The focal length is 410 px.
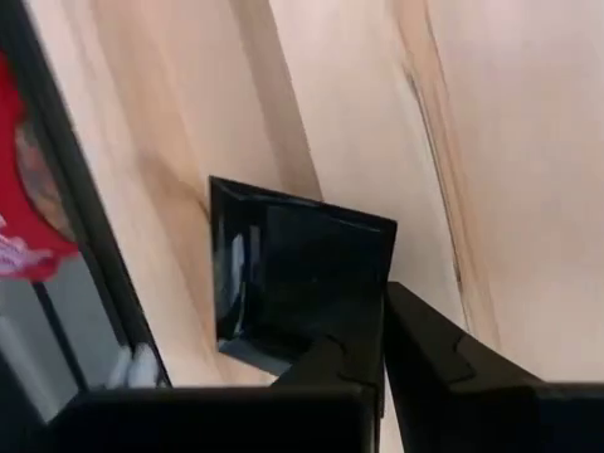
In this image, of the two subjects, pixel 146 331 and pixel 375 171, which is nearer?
pixel 375 171

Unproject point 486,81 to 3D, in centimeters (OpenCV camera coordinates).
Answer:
(4.9, -3.9, 10.3)

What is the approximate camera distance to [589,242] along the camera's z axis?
10.2cm

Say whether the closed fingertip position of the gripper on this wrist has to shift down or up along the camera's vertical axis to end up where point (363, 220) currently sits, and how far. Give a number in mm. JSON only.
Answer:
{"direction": "up", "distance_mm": 20}

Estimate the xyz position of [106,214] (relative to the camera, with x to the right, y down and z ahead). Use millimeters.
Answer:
(-82, -5, 181)

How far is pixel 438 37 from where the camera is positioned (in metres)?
0.10

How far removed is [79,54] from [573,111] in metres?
0.17

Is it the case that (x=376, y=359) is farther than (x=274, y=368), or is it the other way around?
(x=274, y=368)

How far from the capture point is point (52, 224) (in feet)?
1.22

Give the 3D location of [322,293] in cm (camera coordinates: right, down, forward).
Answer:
(0.7, 2.0, 12.3)

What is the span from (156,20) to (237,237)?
0.08 m

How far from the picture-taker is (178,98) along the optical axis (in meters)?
0.15

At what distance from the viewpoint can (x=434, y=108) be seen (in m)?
0.11

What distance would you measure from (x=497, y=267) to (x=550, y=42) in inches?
2.43

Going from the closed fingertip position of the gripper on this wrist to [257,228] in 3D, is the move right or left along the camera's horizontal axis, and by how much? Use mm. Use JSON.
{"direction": "left", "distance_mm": 37}

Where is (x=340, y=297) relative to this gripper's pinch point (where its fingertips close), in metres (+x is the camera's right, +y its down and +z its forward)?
(-0.011, 0.003, 0.013)

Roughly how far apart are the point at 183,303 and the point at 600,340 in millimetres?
152

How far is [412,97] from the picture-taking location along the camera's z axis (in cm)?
11.2

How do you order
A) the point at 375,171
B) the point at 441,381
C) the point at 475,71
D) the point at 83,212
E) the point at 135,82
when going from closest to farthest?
the point at 441,381 < the point at 475,71 < the point at 375,171 < the point at 135,82 < the point at 83,212

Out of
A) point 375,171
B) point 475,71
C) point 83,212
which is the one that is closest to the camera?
point 475,71

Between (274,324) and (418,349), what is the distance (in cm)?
7.2

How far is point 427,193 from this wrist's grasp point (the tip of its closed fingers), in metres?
0.03

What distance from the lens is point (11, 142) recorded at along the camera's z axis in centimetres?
34.9

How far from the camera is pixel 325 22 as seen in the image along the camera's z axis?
0.386 ft

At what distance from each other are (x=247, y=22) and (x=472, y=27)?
6.8 cm

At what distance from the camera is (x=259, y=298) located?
0.440 ft
